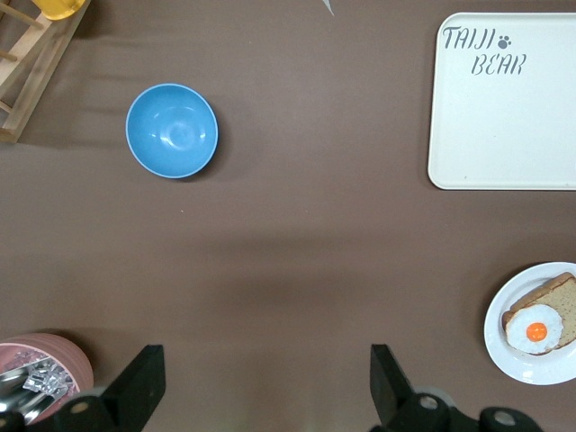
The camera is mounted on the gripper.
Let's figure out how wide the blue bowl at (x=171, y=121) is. Approximately 13.2 centimeters
